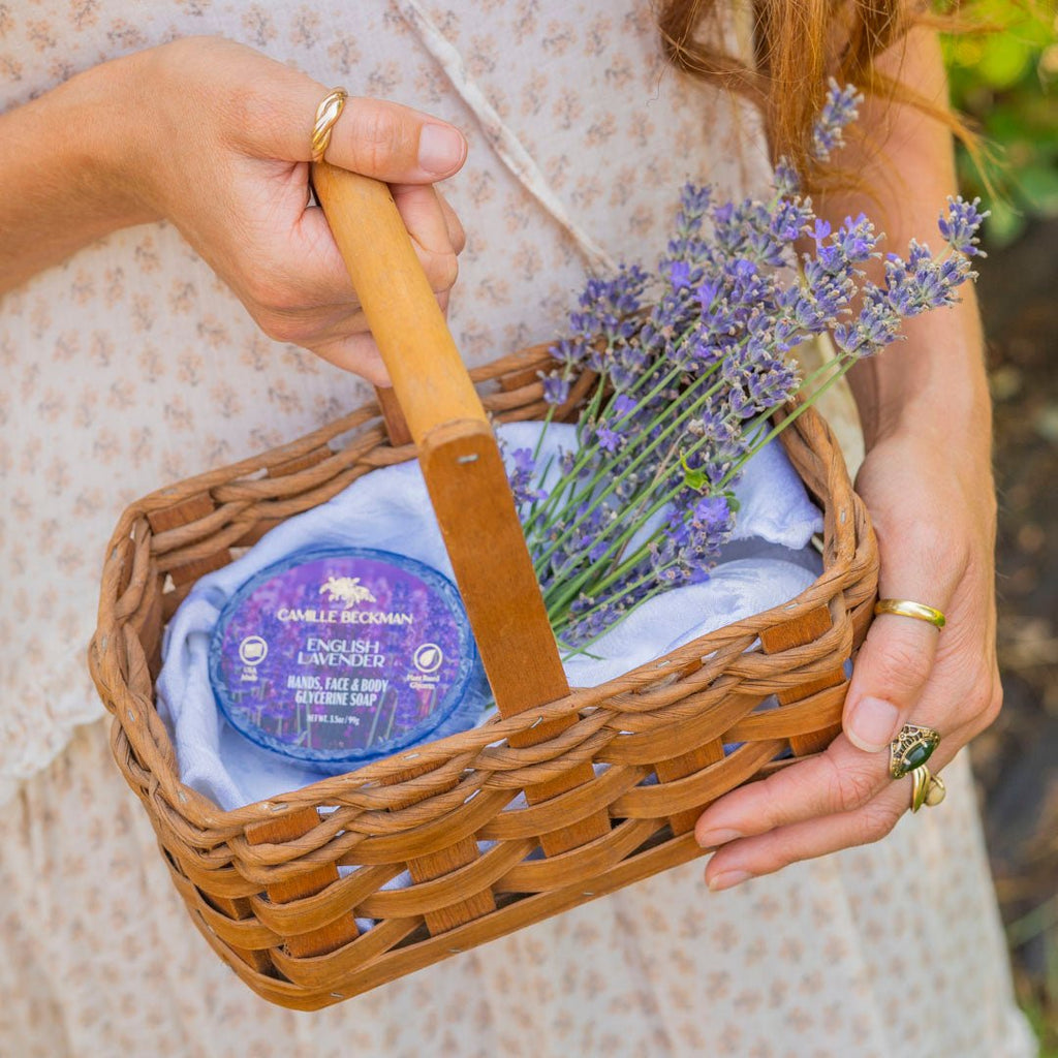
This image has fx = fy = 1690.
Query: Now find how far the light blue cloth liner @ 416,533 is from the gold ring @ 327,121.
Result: That's roughly 16.8 centimetres.
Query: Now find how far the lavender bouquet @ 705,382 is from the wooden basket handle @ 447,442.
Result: That's roughly 16.4 centimetres.
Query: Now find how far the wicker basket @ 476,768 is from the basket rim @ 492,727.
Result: That's roughly 1.6 centimetres.
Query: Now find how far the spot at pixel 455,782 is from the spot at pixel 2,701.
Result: That's roughly 24.6 centimetres.
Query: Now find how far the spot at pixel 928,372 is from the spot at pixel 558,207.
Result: That's roughly 15.1 centimetres.
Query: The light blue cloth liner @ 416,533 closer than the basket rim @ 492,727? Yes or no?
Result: no
